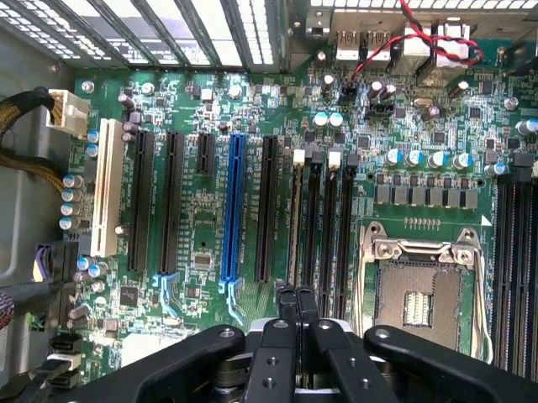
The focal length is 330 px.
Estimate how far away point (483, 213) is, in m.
0.20
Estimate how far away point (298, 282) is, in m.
0.20
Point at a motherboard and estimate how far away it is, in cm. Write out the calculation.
Location: (227, 188)
Endpoints: (63, 226), (495, 204)
Size in pixels = sqrt((495 - 63)**2 + (226 - 204)**2) = 433 px
True size ~ 26.9 cm
Depth = focal length * true size / size in pixels = 330 * 26.9 / 433 = 20.5 cm
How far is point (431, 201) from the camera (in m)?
0.20
